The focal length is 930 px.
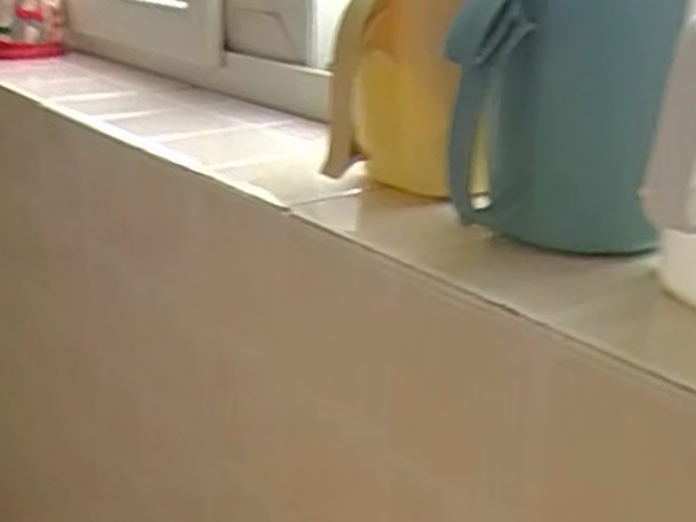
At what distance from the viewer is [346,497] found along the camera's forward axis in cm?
41.0

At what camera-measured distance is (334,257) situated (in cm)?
38.0

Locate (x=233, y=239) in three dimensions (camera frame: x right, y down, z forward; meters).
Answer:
(-0.056, -0.011, 0.452)

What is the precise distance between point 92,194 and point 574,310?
386 mm

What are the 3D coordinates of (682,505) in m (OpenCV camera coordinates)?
(0.094, 0.069, 0.266)

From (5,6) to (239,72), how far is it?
0.292m

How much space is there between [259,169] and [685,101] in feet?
0.841

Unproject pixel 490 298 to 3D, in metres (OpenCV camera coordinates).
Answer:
(0.047, 0.012, 0.310)

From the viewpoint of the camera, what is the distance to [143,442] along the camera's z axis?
1.963 ft

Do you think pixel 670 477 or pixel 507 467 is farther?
pixel 507 467

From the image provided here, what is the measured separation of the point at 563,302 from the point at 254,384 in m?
0.196

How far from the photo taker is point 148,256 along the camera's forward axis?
53.3cm

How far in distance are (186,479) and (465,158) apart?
269mm

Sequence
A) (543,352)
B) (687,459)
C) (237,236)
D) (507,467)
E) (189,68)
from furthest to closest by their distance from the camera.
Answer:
(189,68), (237,236), (507,467), (543,352), (687,459)

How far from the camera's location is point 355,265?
1.205 ft

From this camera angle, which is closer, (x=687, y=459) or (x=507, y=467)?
(x=687, y=459)

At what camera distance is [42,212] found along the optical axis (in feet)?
2.280

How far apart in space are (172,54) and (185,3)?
0.144ft

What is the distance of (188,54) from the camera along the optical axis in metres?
0.732

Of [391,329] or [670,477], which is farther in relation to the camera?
[391,329]

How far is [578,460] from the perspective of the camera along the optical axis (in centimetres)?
29.2

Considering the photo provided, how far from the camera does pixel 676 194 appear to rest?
0.262m

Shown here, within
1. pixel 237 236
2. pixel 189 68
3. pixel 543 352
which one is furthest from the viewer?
pixel 189 68
